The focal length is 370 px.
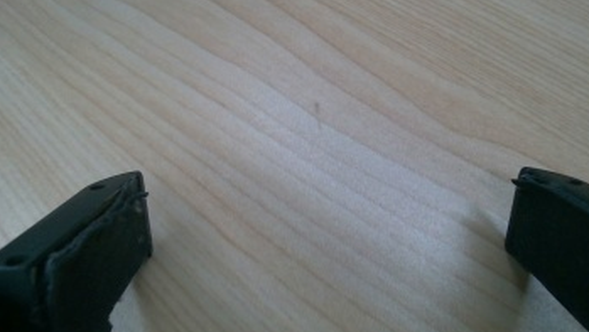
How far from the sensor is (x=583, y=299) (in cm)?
6.8

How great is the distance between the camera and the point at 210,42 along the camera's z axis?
12.8cm

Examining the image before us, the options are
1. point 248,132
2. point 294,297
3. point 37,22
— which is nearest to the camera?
point 294,297

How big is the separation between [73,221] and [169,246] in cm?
3.8

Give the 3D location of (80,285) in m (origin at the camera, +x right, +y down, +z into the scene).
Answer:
(-0.035, 0.019, 0.059)

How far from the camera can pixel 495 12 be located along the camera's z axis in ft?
0.437

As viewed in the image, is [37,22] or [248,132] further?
[37,22]

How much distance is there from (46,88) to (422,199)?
125mm

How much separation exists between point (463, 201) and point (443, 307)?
0.030 m

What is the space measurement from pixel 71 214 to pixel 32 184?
55 mm

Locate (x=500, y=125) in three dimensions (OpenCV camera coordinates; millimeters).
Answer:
(64, -13, 113)

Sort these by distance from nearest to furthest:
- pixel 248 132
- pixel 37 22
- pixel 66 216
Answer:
pixel 66 216 → pixel 248 132 → pixel 37 22

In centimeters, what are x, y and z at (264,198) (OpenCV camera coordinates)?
(-0.9, 0.9, 10.3)

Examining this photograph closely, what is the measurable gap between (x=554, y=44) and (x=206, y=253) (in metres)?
0.136

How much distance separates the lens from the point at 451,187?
104 mm

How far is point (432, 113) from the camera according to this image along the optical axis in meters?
0.115

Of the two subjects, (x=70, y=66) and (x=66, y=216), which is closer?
(x=66, y=216)

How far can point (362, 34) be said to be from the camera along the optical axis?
0.129m

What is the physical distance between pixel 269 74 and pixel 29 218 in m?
0.082

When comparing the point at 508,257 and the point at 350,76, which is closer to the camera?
the point at 508,257

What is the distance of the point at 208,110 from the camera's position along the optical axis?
116 mm

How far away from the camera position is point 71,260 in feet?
0.187

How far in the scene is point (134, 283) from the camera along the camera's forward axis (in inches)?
3.70
